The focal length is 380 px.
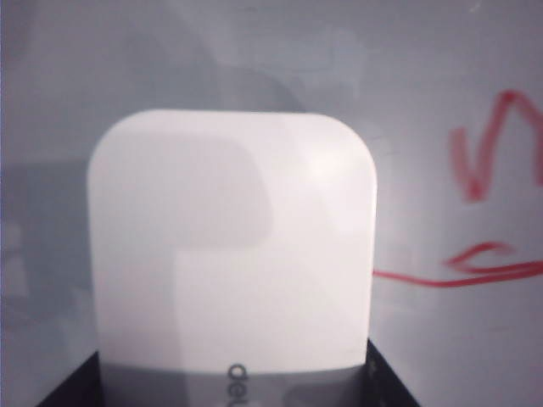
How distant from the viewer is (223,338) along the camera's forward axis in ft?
0.29

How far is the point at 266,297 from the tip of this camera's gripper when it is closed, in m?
0.02

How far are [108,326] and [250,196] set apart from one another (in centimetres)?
4.3

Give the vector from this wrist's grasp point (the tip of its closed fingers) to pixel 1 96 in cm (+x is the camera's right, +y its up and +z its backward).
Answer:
(-10.4, 8.1, -6.3)

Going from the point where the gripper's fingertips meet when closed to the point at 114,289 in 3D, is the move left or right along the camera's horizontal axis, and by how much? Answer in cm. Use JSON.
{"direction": "left", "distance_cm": 2.7}

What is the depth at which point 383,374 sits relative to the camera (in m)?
0.09

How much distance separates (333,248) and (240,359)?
0.03 metres

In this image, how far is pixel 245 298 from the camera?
8.9cm

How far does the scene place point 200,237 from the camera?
8.6cm

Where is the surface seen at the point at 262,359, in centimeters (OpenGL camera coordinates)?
(-0.3, -3.7, -9.1)

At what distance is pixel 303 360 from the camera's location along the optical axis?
0.09 m

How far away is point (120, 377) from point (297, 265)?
0.05m

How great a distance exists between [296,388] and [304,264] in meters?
0.03

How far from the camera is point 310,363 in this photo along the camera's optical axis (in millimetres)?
92

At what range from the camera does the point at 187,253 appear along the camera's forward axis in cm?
8.6

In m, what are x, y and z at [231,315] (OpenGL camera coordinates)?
(-0.010, -0.026, -0.089)

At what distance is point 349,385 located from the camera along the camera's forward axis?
0.304ft

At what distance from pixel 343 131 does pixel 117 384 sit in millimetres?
76

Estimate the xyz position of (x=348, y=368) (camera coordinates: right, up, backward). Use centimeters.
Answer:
(1.7, -4.0, -9.3)

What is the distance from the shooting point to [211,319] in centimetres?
8.9
